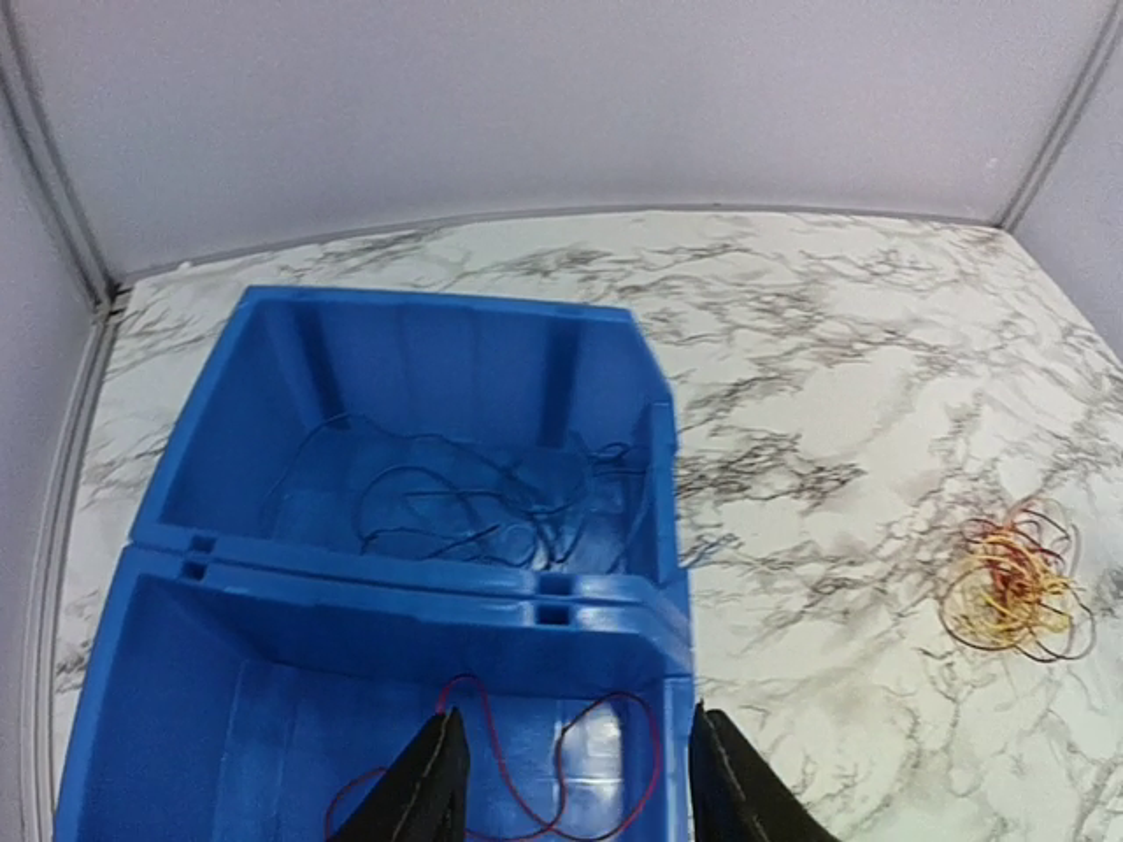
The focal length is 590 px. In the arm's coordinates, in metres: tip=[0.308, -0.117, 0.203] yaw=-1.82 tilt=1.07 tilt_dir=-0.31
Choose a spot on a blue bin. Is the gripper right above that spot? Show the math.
Blue bin: at (443, 442)
Spot straight below the gripper: (537, 787)
Error right in the picture ≈ -0.061 m
Error up in the picture ≈ 0.197 m
Picture right, in the arm's axes = (cos(yaw), sin(yaw)) = (cos(-1.82), sin(-1.82)) = (-0.247, -0.969)
Picture up, in the arm's axes = (-sin(yaw), cos(yaw)) = (0.969, -0.247)
Move = error right * picture right + error up * picture up = -0.061 * (-0.247, -0.969) + 0.197 * (0.969, -0.247) = (0.206, 0.010) m
Target = tip + move = (0.308, -0.117) + (0.206, 0.010) = (0.514, -0.107) m
Distance to move = sqrt(0.206^2 + 0.010^2) = 0.206 m
Lined up (within 0.02 m)? 0.206 >= 0.02, so no
